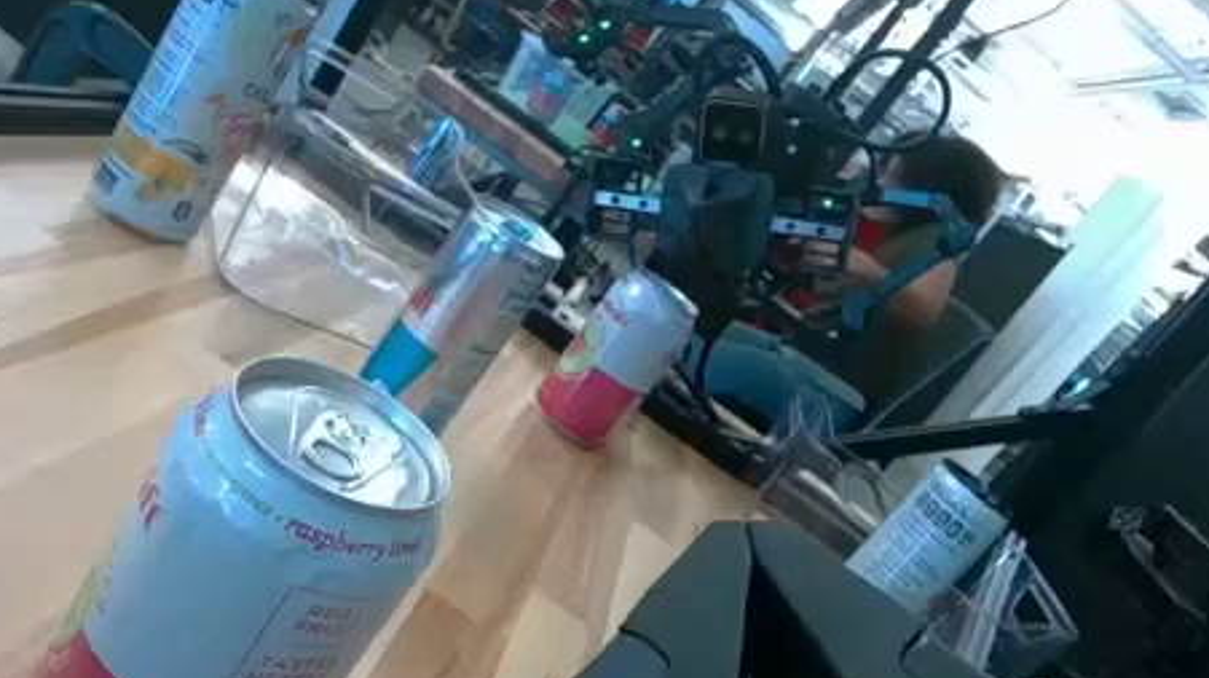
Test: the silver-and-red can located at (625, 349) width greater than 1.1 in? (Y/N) Y.
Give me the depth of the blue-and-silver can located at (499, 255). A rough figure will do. 16 in.
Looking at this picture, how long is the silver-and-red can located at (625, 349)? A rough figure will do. 5 in.
